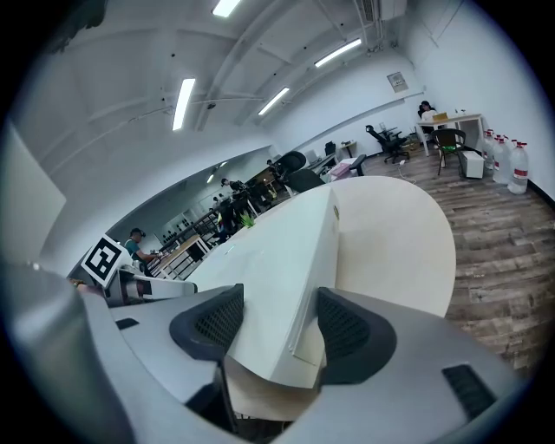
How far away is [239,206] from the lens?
3126 millimetres

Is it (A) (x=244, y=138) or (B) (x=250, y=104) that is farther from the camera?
(A) (x=244, y=138)

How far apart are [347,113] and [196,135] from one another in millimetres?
4835

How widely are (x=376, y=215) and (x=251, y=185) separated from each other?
346.7 centimetres

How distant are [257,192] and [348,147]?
137.66 inches

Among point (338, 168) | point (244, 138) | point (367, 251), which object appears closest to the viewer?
point (367, 251)

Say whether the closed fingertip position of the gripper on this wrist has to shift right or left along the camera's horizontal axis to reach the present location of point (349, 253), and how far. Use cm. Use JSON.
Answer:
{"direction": "right", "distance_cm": 15.3}

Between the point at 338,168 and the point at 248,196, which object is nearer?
the point at 338,168

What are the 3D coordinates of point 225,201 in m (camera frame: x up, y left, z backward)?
(0.495, 1.224, -2.809)

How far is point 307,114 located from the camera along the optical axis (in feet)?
12.75

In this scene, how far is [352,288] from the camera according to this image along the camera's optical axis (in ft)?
0.60

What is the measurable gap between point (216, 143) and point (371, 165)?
4.79 meters

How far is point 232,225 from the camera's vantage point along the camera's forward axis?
120.35 inches

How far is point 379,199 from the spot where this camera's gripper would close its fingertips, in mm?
418

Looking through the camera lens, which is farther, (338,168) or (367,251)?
(338,168)

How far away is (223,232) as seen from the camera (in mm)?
2990

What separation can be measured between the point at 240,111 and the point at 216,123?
924 mm

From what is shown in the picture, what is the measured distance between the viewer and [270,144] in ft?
17.07

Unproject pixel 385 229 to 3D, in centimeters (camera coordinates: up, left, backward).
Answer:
(-1.3, -23.3, -24.2)

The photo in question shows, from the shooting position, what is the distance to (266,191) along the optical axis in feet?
11.73

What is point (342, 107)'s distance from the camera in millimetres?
3162

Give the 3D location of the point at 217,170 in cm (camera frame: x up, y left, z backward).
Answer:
(251.5, 293.4, -560.8)

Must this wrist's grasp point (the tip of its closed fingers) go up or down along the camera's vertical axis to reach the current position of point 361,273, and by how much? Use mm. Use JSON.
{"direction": "down", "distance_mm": 33}

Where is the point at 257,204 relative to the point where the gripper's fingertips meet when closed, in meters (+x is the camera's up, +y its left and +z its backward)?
(0.706, 0.742, -4.252)

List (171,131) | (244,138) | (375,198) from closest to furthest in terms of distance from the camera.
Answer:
(375,198) < (171,131) < (244,138)

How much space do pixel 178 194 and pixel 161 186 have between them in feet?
10.34

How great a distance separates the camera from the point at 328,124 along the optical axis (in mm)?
3774
